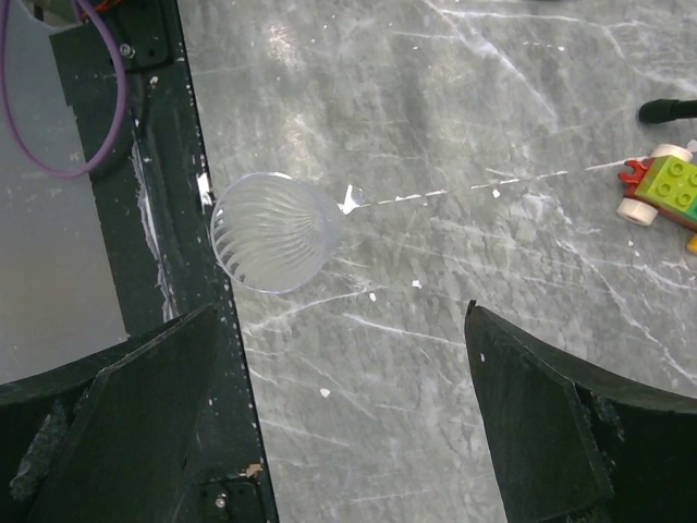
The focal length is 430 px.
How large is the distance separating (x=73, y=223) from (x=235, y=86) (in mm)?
213

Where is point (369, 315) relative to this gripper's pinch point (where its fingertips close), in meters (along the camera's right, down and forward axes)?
(0.017, 0.034, 0.251)

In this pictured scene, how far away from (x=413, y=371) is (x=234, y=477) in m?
0.22

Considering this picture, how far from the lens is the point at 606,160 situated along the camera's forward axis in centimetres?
35.8

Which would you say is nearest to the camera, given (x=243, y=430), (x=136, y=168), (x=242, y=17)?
(x=242, y=17)

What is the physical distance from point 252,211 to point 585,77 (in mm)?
314

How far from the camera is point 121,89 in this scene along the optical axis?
370 millimetres

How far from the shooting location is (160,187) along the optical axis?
16.01 inches

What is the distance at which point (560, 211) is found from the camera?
0.37 metres

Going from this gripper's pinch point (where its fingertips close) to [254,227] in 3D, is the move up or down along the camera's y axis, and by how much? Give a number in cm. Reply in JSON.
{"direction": "up", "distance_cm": 3.3}

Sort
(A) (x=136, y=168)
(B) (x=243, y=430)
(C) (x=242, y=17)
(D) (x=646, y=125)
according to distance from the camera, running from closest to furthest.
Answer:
(D) (x=646, y=125), (C) (x=242, y=17), (A) (x=136, y=168), (B) (x=243, y=430)

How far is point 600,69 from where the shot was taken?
13.73 inches

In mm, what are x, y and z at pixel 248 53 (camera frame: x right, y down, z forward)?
(-97, -184, 383)

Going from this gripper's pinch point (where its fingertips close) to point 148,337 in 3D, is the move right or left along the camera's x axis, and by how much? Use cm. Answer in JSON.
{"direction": "left", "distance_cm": 4.8}

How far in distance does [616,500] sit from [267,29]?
0.41 metres

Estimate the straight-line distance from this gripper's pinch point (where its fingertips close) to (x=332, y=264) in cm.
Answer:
24.9

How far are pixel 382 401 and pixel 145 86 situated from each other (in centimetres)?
37.1

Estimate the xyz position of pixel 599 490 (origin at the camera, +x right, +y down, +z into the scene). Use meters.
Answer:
(0.039, 0.037, 0.067)

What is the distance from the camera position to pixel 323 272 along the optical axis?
400 millimetres

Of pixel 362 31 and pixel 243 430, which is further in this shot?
pixel 243 430

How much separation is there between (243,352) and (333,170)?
198mm

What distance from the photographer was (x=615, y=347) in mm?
376

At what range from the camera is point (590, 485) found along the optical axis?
0.227 ft

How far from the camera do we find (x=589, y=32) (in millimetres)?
346

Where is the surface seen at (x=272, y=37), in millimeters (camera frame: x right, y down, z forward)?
(-75, -197, 378)

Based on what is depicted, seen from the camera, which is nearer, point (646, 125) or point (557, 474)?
point (557, 474)

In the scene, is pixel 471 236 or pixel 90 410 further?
pixel 471 236
